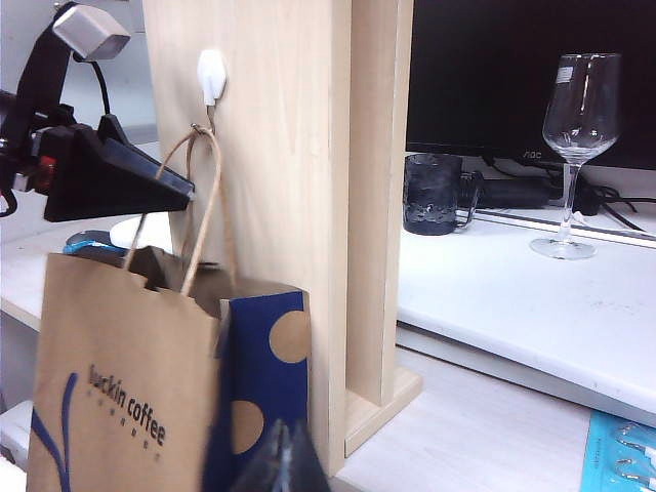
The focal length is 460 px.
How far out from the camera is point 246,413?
0.29 m

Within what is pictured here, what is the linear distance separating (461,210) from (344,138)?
1.365 feet

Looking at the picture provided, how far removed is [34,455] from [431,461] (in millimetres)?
301

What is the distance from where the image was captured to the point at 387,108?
0.976 ft

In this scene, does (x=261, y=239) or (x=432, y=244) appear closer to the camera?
(x=261, y=239)

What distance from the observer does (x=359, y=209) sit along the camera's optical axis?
13.06 inches

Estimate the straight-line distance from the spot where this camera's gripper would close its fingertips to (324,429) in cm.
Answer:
24.3

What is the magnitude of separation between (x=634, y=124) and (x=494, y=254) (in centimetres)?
24.2

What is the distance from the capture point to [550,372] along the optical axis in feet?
1.24

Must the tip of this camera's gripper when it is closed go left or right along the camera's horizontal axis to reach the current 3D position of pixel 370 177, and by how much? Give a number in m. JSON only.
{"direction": "right", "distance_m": 0.034}

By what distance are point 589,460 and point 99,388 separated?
0.35 m

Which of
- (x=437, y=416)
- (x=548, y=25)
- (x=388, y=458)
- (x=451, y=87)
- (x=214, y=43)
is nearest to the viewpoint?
(x=214, y=43)

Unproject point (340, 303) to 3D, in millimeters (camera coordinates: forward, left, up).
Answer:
(300, -4, -38)

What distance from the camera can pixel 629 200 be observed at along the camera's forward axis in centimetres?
71.0

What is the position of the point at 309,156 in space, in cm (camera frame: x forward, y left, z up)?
(27.5, 1.5, 5.2)

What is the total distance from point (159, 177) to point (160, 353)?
0.13 meters

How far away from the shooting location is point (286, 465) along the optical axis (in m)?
0.09

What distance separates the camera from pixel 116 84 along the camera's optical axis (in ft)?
2.93

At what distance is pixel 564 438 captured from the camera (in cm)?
36.3

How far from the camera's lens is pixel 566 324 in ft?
1.38

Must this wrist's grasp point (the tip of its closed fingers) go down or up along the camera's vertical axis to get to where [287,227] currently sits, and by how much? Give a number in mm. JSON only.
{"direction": "up", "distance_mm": 49}

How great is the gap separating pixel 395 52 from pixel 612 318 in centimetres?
31.7

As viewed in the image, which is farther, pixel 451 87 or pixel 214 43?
pixel 451 87

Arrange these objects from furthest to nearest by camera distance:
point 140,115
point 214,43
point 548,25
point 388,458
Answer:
1. point 140,115
2. point 548,25
3. point 388,458
4. point 214,43

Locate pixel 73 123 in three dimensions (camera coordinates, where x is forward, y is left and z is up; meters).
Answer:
(0.320, 0.178, 0.083)

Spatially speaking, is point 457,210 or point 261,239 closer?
point 261,239

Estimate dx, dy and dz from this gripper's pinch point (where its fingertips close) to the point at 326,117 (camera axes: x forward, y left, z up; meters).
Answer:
(0.164, -0.005, 0.108)
